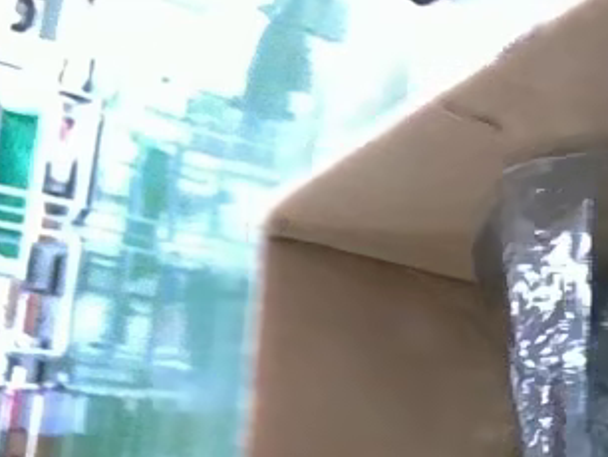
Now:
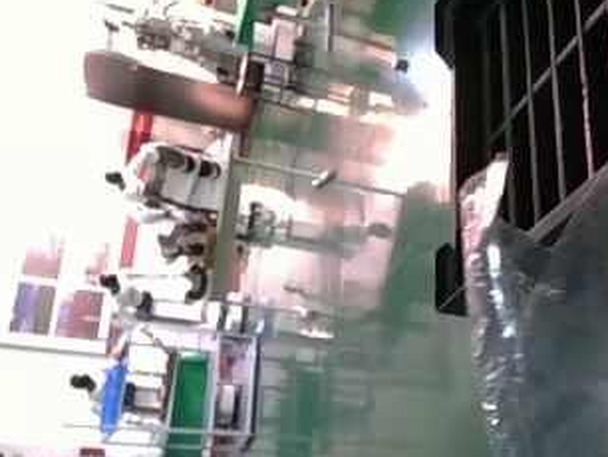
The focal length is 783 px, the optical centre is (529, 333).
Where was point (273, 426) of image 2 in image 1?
[113, 203]
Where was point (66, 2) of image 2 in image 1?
out of view
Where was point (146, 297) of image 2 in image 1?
out of view
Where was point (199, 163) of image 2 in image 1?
out of view
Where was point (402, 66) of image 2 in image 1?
out of view
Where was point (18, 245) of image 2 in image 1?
out of view
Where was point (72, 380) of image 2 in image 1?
out of view
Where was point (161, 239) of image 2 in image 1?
out of view
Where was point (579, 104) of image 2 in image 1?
out of view
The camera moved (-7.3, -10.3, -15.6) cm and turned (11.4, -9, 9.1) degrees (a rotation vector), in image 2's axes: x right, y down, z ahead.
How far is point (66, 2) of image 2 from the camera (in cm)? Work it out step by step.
In image 1: out of view, so can't triangulate
Depth ≈ 600.3 cm
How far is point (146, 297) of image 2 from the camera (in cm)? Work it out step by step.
In image 1: out of view, so can't triangulate
Depth ≈ 572.6 cm
